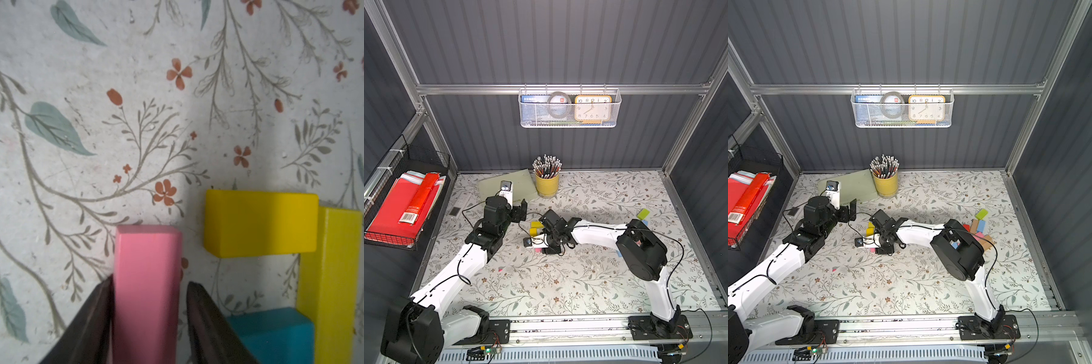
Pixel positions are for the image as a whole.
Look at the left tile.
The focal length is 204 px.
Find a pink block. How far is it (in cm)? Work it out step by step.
Location: (146, 252)
Edge pixels: (114, 294), (179, 294)
Apparent size = 179 - 114 = 65 px
Physical size ≈ 2.7 cm
Distance = focal length · physical size / apparent size = 204 · 2.7 / 65 = 8.5 cm
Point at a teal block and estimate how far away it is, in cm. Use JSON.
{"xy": [275, 333], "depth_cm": 10.6}
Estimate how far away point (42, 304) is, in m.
0.09
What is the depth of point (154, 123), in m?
0.10
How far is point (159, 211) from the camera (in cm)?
10.4
